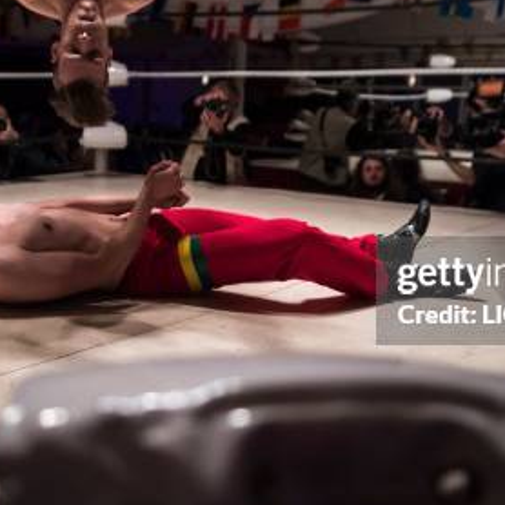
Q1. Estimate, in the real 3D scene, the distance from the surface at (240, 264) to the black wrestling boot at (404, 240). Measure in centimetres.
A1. About 65.7 cm.

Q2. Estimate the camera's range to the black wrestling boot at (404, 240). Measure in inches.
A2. Approximately 115.7 in.

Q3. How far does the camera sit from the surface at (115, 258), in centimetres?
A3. Roughly 261.9 cm.

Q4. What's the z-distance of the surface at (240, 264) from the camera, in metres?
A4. The camera is 2.695 m from the surface at (240, 264).

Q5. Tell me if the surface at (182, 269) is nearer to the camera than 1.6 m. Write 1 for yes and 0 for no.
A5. 0

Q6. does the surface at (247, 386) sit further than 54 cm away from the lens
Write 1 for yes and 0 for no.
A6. 1

